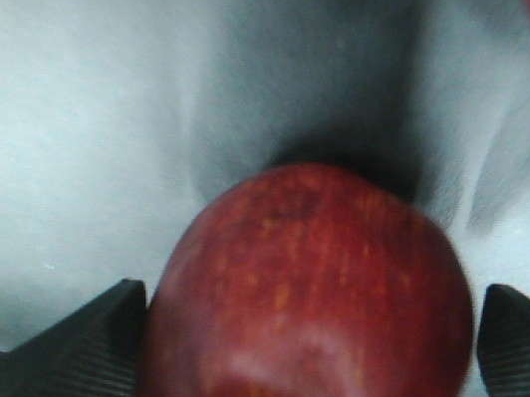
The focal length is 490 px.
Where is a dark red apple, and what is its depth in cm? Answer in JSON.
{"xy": [311, 325], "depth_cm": 8.6}
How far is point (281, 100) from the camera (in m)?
0.131
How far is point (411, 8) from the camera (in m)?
0.114
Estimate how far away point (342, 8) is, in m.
0.116
